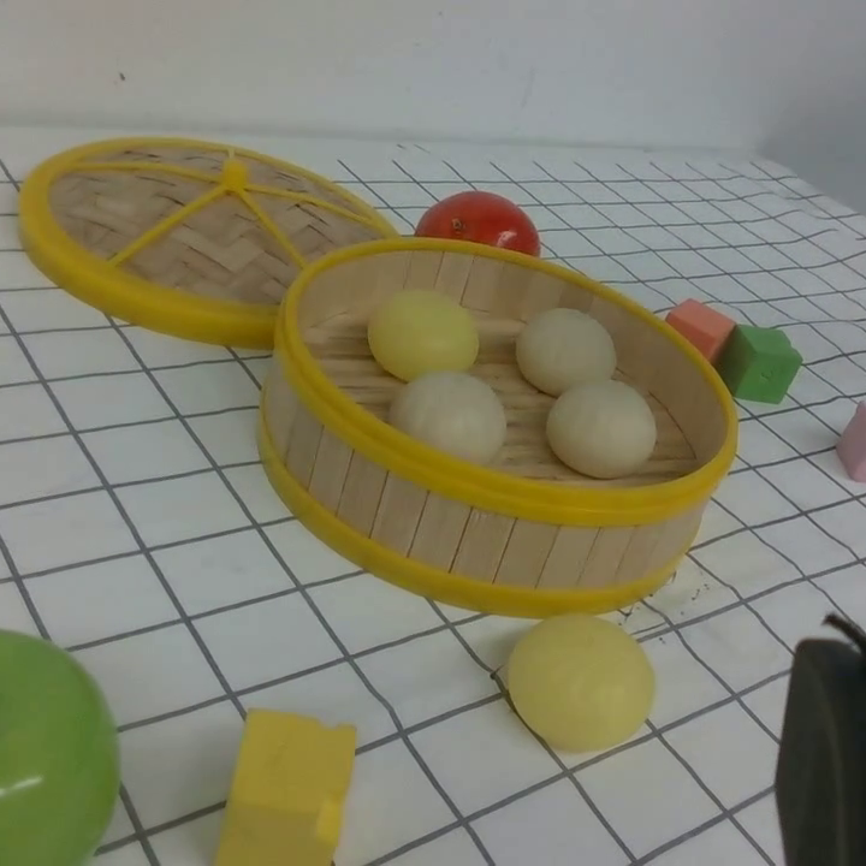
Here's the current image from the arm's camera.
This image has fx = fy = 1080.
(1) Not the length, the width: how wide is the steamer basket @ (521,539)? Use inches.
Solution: about 7.7 in
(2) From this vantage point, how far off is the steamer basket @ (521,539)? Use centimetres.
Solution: about 43.3 cm
